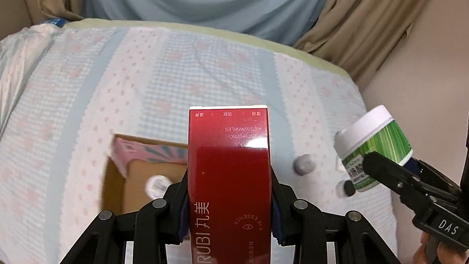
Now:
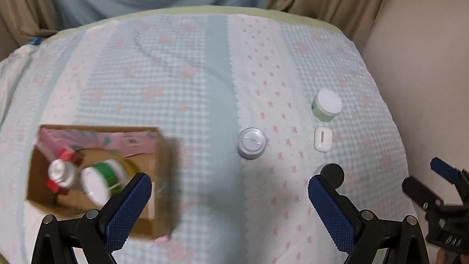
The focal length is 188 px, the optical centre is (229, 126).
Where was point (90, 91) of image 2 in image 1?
[156, 102]
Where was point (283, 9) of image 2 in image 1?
[309, 52]
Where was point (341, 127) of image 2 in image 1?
hidden
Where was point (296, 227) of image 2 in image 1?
hidden
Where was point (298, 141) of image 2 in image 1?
[328, 164]
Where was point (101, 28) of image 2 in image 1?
[149, 32]
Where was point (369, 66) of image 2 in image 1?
[364, 105]
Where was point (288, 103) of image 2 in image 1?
[320, 136]
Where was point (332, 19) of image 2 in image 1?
[344, 64]
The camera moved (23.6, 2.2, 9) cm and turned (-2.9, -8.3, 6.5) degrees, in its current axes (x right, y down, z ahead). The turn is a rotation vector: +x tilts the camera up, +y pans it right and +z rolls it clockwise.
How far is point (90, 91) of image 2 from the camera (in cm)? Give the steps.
Match in image 1: (156, 102)
Lens distortion: too large to triangulate
Depth by eye ~ 38.7 cm
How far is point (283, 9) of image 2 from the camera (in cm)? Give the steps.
Match in image 1: (309, 52)
Lens distortion: too large to triangulate
Depth by eye ~ 62.5 cm
